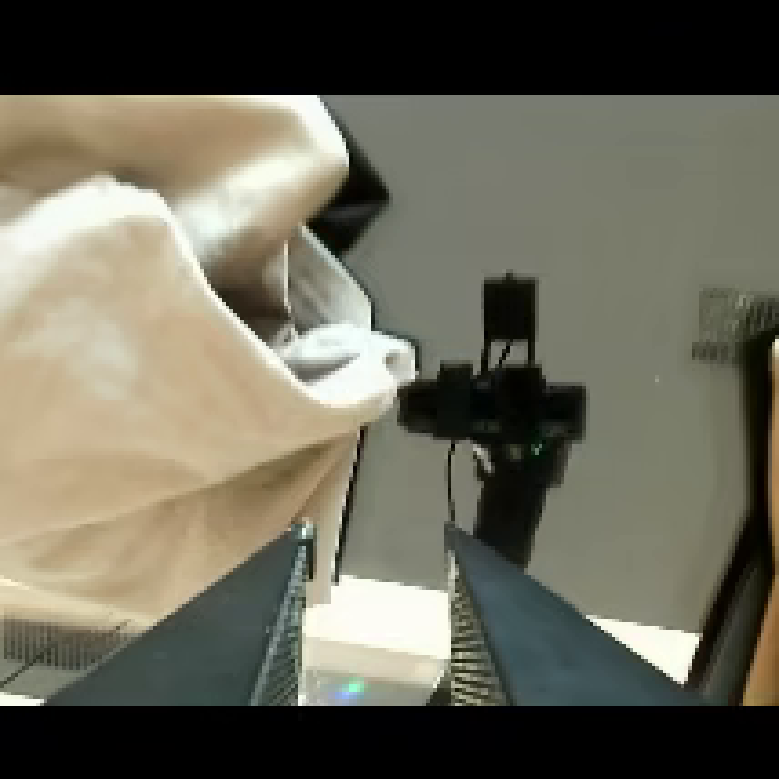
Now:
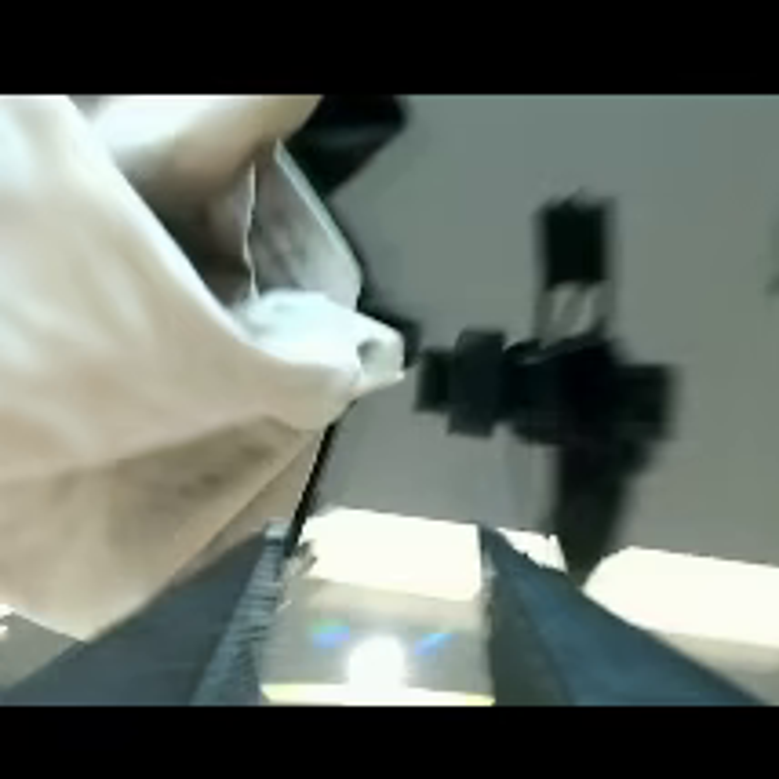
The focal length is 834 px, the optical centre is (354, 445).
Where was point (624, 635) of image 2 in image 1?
on the gripper
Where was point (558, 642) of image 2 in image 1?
on the gripper
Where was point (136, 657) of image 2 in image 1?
on the gripper
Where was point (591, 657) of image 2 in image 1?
on the gripper
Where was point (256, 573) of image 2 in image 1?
on the gripper
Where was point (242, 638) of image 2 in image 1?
on the gripper
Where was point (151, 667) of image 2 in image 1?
on the gripper
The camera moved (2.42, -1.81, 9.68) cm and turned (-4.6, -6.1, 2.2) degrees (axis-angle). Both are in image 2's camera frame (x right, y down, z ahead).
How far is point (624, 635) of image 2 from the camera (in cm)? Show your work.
In image 1: it moves with the camera, so can't triangulate
Estimated depth ≈ 11.9 cm
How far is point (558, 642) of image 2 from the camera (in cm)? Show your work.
In image 1: it moves with the camera, so can't triangulate
Estimated depth ≈ 11.7 cm
